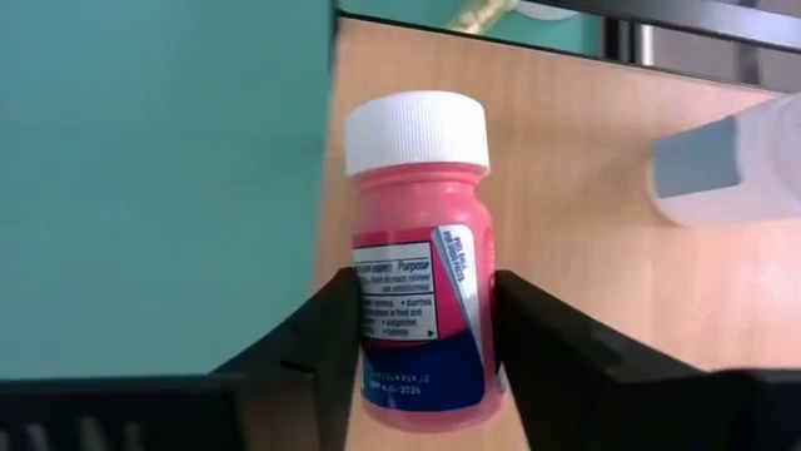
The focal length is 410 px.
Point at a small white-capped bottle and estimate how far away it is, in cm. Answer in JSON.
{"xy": [725, 163], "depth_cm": 10.9}
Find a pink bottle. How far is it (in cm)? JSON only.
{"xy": [419, 256], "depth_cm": 8.7}
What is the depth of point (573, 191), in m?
0.134
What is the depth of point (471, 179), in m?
0.094
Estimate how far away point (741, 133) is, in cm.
10.5
